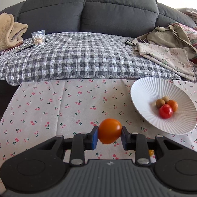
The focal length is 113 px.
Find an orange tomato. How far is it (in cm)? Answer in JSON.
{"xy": [109, 130], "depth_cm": 13.8}
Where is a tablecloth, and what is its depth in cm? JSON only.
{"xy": [53, 109], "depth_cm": 26.8}
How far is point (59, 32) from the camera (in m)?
0.633
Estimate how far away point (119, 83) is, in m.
0.368
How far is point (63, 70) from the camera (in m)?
0.345
